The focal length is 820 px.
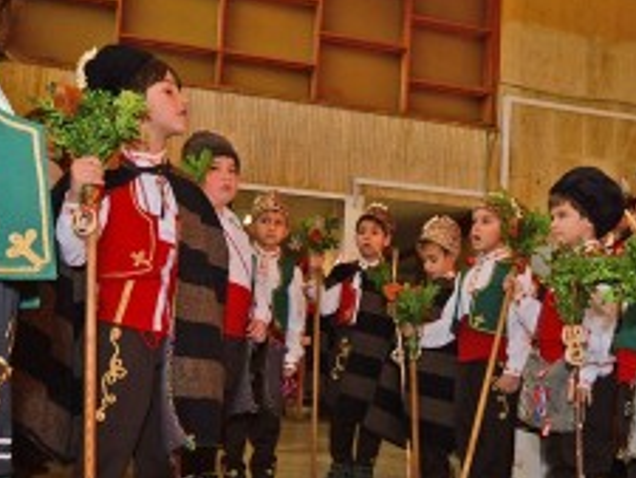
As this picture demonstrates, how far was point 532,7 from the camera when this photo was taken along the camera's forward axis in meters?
11.3

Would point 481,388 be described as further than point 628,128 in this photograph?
No

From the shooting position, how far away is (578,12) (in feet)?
37.6

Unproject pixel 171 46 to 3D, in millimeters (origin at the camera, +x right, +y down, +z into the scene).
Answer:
(-1762, -2336, 10750)

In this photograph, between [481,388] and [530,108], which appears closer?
[481,388]

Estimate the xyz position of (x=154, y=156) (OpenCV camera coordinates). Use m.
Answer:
(-0.59, -0.29, 3.16)

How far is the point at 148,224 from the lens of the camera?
3.00m

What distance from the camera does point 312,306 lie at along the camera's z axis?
629cm

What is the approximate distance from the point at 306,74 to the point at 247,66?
2.53 feet

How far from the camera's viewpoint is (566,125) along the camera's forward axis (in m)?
11.1

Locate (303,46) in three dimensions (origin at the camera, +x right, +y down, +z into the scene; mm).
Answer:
(-129, -2475, 11156)

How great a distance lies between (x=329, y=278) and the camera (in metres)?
6.45

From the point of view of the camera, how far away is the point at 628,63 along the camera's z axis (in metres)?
11.4

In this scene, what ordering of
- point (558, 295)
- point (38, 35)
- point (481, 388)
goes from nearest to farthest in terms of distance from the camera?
point (558, 295)
point (481, 388)
point (38, 35)

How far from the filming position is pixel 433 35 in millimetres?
11500

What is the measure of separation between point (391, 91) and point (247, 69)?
6.30 feet

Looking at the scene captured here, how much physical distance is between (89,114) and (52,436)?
45.1 inches

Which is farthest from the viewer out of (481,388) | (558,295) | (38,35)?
(38,35)

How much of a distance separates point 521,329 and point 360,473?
1790 mm

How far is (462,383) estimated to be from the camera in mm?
4604

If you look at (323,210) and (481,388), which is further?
(323,210)

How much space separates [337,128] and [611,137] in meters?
3.83

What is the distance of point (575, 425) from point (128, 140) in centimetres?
231
